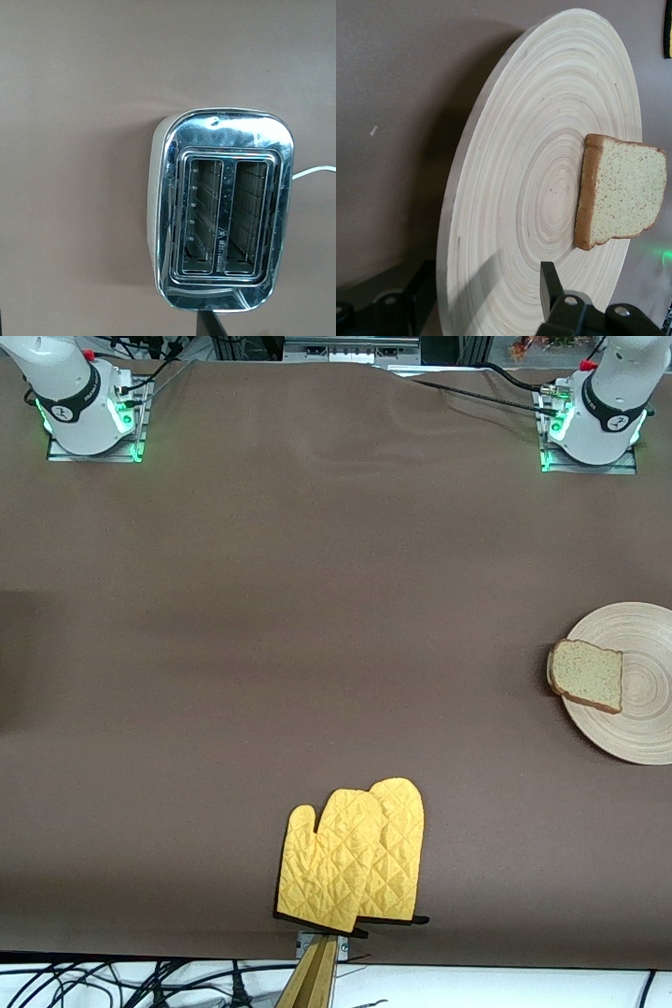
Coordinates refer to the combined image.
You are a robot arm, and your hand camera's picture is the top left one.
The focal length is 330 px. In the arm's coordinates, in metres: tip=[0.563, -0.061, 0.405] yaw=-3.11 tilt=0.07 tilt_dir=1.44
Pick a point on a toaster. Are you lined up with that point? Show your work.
Toaster: pixel (221, 207)
Spot straight below the gripper: (117, 187)
Error right in the image ~ 0.125 m
Error up in the image ~ 0.004 m
Image right, in the arm's axes = (cos(yaw), sin(yaw)) = (cos(-3.11), sin(-3.11)) = (-1.000, -0.032)
Image up, in the arm's axes = (-sin(yaw), cos(yaw)) = (0.032, -1.000)
Move = error right * image right + error up * image up = 0.125 * (-1.000, -0.032) + 0.004 * (0.032, -1.000) = (-0.125, -0.008) m
New position = tip + move = (0.563, -0.061) + (-0.125, -0.008) = (0.438, -0.069) m
Length of the move = sqrt((-0.125)**2 + (-0.008)**2) = 0.125 m
Lined up (within 0.02 m)? 0.125 >= 0.02, so no
